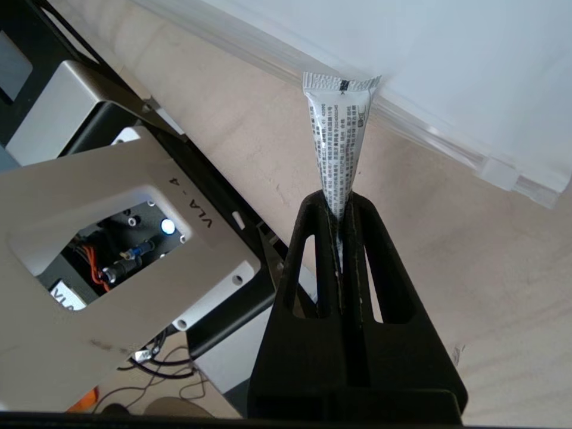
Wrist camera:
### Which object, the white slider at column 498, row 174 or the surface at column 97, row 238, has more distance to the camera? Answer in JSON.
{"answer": "surface at column 97, row 238"}

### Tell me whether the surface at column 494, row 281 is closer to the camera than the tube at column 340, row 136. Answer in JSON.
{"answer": false}

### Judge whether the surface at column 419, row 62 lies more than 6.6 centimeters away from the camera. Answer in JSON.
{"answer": true}

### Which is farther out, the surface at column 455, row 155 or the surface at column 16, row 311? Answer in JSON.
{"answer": "surface at column 16, row 311"}

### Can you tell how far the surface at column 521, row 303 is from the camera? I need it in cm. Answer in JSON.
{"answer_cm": 15.6}

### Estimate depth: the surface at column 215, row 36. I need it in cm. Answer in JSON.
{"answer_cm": 16.5}

